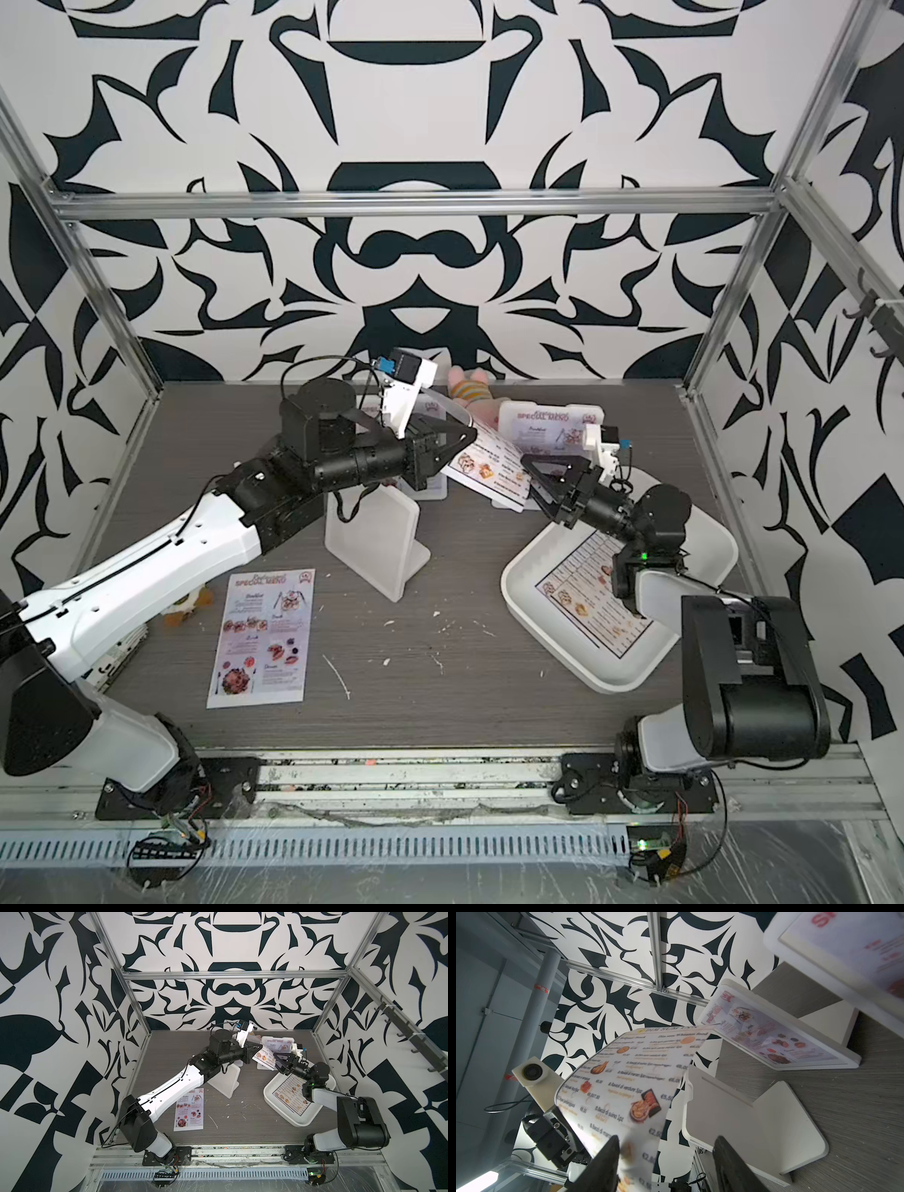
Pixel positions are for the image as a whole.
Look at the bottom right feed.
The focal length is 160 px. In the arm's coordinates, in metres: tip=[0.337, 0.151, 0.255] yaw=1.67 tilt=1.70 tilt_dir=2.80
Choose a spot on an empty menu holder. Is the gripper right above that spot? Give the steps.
Empty menu holder: pixel (746, 1117)
Going straight down, the gripper lands at: (672, 1142)
Error right in the image: about -0.031 m (as if seen from straight overhead; perspective puts the point's pixel right of the landing spot)
Error up in the image: about 0.245 m
Image right, in the arm's axes = (cos(yaw), sin(yaw)) = (cos(1.67), sin(1.67)) = (-0.099, 0.995)
Image up, in the arm's axes = (-sin(yaw), cos(yaw)) = (-0.995, -0.099)
Move = error right * image right + error up * image up = -0.031 * (-0.099, 0.995) + 0.245 * (-0.995, -0.099) = (-0.241, -0.055) m
Goal = tip + move = (0.337, 0.151) + (-0.241, -0.055) = (0.096, 0.096) m
Distance to move = sqrt((-0.241)^2 + (-0.055)^2) = 0.247 m
Lined up (within 0.02 m)? 0.247 >= 0.02, so no
